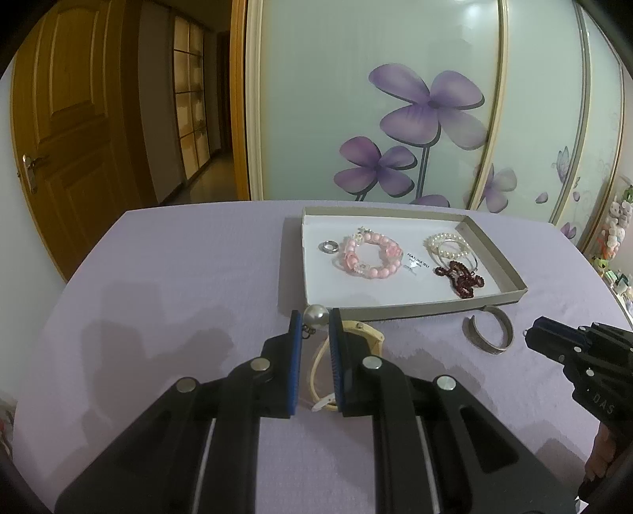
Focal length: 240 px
The camera is separated from point (x=198, y=317) by twenty-three centimetres.
Checking point (x=376, y=72) against point (x=474, y=392), the one with less depth is point (x=474, y=392).
Comparing how far point (x=437, y=243) and point (x=323, y=162) are from the camera, the farther is point (x=323, y=162).
In this photo, of point (x=311, y=66) and point (x=226, y=182), the one closer to the camera is point (x=311, y=66).
